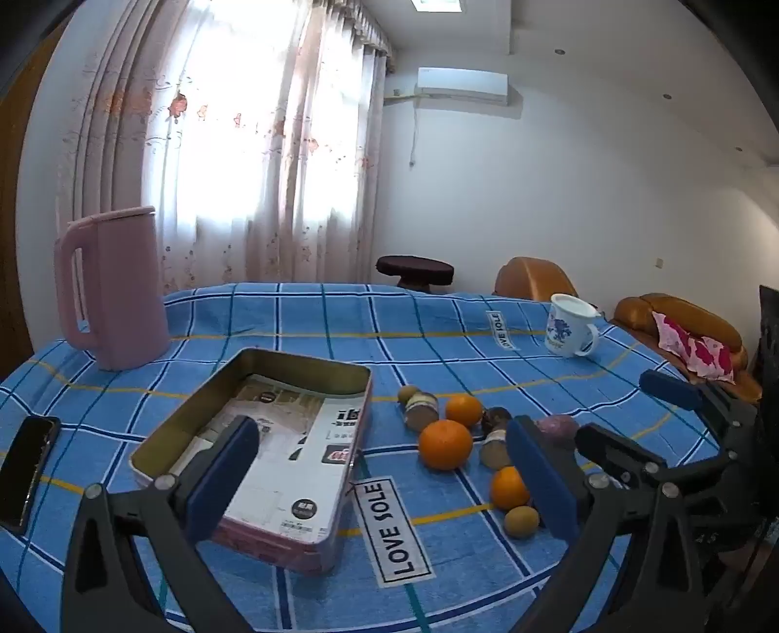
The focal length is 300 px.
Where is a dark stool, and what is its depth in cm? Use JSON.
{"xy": [417, 273], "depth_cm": 213.1}
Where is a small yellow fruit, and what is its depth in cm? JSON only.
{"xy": [520, 524], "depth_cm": 16.3}
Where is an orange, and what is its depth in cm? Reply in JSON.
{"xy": [444, 440], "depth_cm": 22.9}
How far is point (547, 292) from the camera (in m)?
1.30
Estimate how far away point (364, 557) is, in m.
0.15
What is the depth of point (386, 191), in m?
2.48
